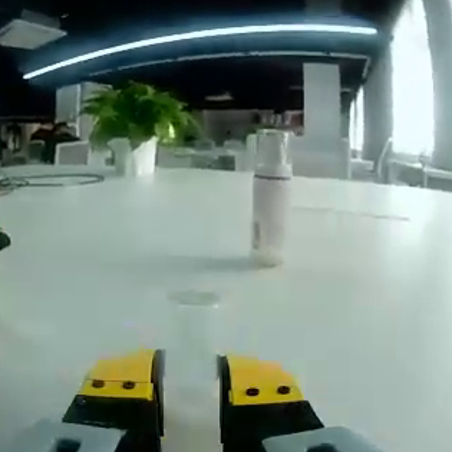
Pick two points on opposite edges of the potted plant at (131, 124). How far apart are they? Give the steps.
True size ≈ 24.9 cm
Edge pixels: (109, 147), (164, 92)
Size in pixels = √((164 − 109)² + (147 − 92)²) = 78 px
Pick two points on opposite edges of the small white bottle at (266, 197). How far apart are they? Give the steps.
True size ≈ 3.2 cm
Edge pixels: (253, 197), (289, 199)
Size in pixels = √((289 − 253)² + (199 − 197)²) = 36 px
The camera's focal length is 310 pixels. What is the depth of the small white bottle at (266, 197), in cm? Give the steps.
Depth = focal length × true size / size in pixels = 310 × 3.2 / 36 = 27.6 cm
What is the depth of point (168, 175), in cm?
102.9
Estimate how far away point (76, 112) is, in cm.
501.9
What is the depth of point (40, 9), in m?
2.732
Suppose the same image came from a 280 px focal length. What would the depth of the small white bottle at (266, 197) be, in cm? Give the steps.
Depth = focal length × true size / size in pixels = 280 × 3.2 / 36 = 24.9 cm
